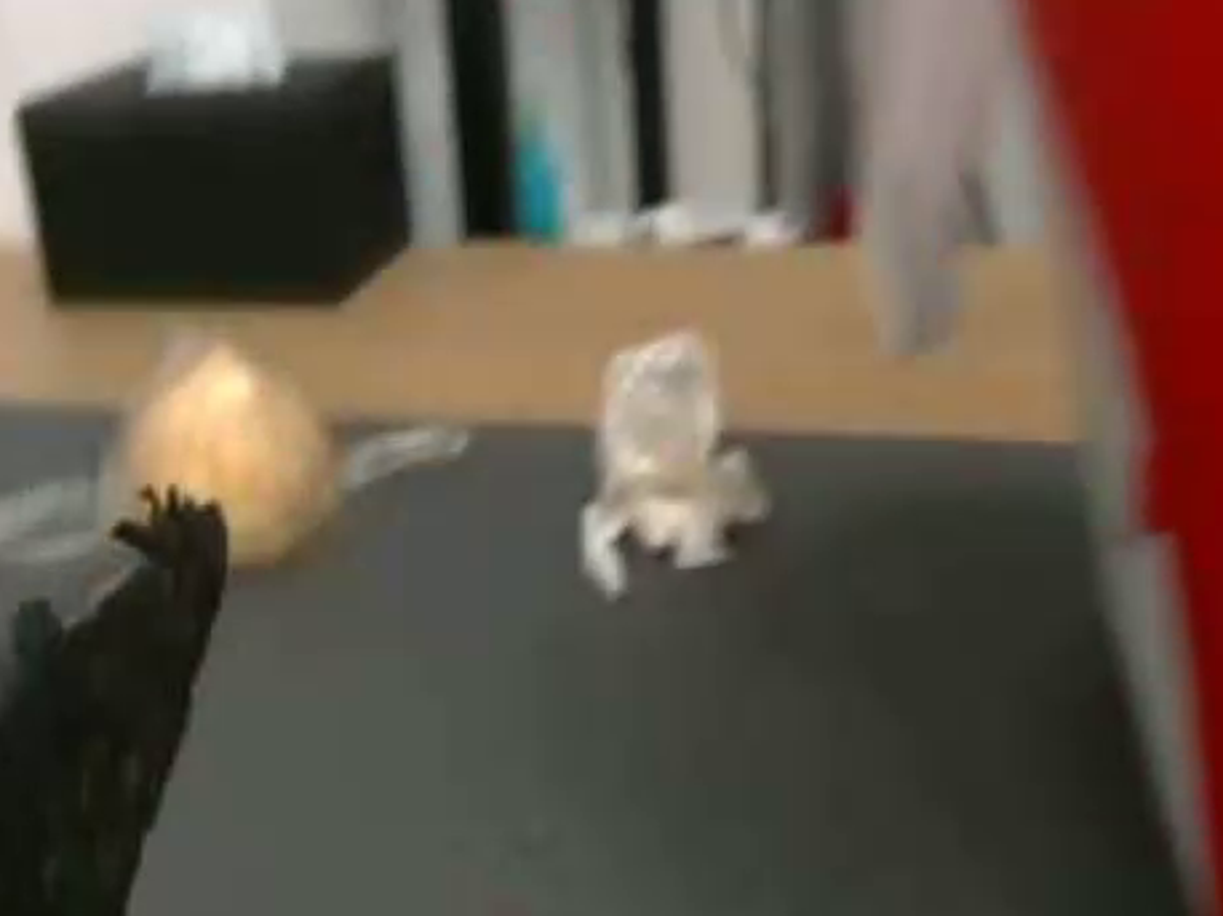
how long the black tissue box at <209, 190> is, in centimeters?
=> Roughly 21.9 centimeters.
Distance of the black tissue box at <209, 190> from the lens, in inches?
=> It's about 29.9 inches away.
